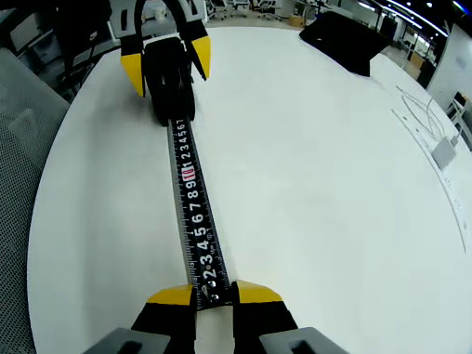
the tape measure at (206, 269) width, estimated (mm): 25
